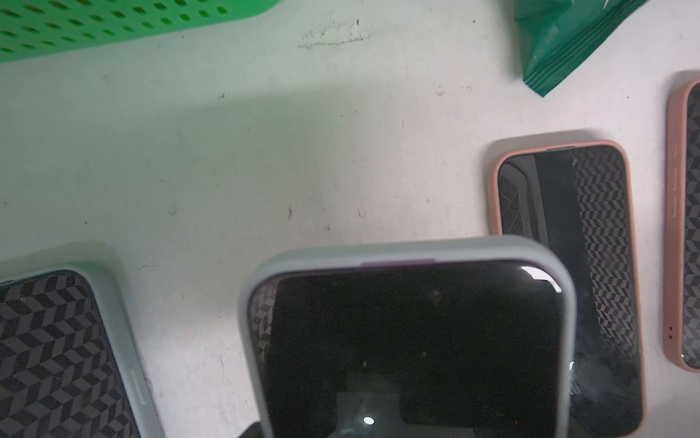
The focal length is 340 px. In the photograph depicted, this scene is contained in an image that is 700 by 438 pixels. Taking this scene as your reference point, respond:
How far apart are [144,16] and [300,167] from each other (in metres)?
0.08

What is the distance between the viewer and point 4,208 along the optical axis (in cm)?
17.1

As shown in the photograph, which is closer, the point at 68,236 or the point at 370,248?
the point at 370,248

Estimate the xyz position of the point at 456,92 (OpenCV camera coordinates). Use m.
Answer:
(0.056, -0.060, 0.171)

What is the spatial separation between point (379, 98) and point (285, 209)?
0.228ft

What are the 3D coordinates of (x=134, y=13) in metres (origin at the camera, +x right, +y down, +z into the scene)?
(-0.081, -0.073, 0.141)

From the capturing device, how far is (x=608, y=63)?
17.1cm

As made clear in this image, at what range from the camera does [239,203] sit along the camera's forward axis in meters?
0.17

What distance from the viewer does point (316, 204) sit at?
0.17 meters

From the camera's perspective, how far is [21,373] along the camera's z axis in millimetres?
154

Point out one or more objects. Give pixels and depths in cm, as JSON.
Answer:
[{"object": "grey-cased phone", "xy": [408, 360], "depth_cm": 7.1}]

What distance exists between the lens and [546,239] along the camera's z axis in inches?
6.59

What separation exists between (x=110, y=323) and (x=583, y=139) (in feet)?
0.81

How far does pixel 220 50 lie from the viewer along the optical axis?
0.17 m

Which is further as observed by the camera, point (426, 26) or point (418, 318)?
point (426, 26)

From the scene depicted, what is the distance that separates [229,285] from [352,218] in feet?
0.22

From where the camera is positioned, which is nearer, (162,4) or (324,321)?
(324,321)

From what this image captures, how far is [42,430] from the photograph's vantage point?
155mm
